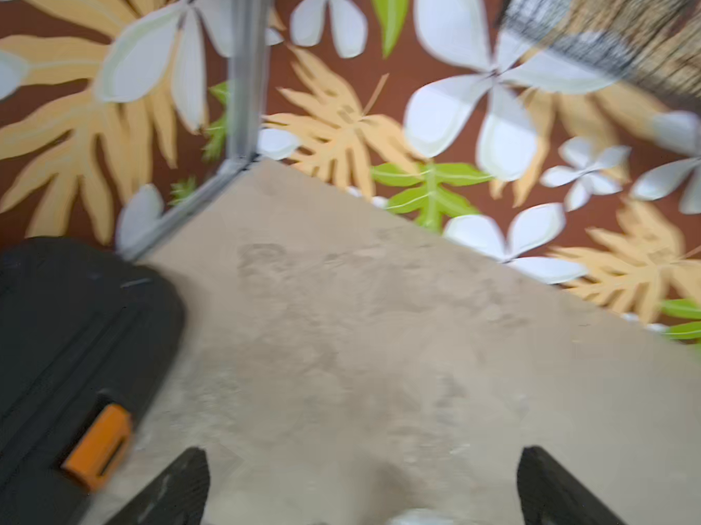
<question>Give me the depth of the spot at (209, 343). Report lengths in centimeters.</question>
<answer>33.7 cm.</answer>
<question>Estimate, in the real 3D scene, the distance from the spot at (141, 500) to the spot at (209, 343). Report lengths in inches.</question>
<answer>10.9 in.</answer>
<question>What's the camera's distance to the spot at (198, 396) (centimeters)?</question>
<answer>30.4 cm.</answer>
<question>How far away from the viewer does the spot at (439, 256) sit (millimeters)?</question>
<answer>516 mm.</answer>
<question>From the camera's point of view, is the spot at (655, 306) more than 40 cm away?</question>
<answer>Yes.</answer>
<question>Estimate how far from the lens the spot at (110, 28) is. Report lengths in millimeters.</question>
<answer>320 mm.</answer>
